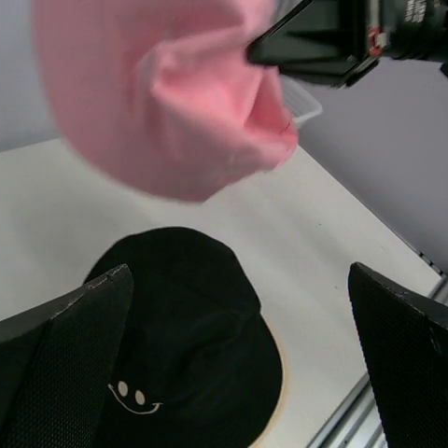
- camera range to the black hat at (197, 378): 30.8 cm
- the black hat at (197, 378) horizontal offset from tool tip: 3.7 cm left
